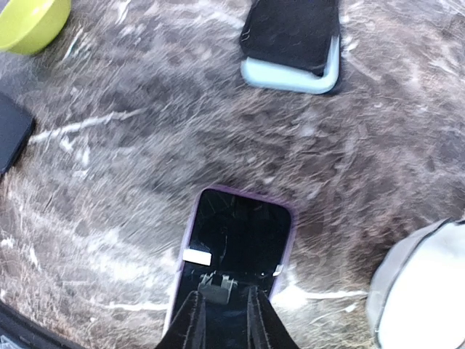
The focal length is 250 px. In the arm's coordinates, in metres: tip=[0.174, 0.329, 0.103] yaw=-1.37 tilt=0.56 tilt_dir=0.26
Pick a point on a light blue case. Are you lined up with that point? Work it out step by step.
Light blue case: at (259, 73)
Spot straight below the gripper: (231, 260)
Offset right in the image ≈ 0.023 m
Offset up in the image ≈ 0.142 m
Image right, in the arm's axes = (cos(yaw), sin(yaw)) = (cos(-1.37), sin(-1.37)) = (0.199, -0.980)
Image up, in the arm's axes = (-sin(yaw), cos(yaw)) = (0.980, 0.199)
Move = offset right × image right + offset up × image up = 0.023 × (0.199, -0.980) + 0.142 × (0.980, 0.199) = (0.144, 0.006) m
Target = tip + move = (0.174, 0.329) + (0.144, 0.006) = (0.318, 0.335) m
Distance to move = √(0.144² + 0.006²) = 0.144 m
Lined up (within 0.02 m)? 0.144 ≥ 0.02, so no
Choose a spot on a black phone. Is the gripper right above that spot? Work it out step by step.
Black phone: at (240, 233)
Spot straight below the gripper: (231, 260)
Offset right in the image ≈ 0.006 m
Offset up in the image ≈ 0.020 m
Image right, in the arm's axes = (cos(yaw), sin(yaw)) = (cos(-1.37), sin(-1.37)) = (0.199, -0.980)
Image up, in the arm's axes = (-sin(yaw), cos(yaw)) = (0.980, 0.199)
Move = offset right × image right + offset up × image up = 0.006 × (0.199, -0.980) + 0.020 × (0.980, 0.199) = (0.021, -0.002) m
Target = tip + move = (0.174, 0.329) + (0.021, -0.002) = (0.195, 0.327) m
Distance to move = √(0.021² + (-0.002)²) = 0.021 m
Lined up (within 0.02 m)? 0.021 ≥ 0.02, so no
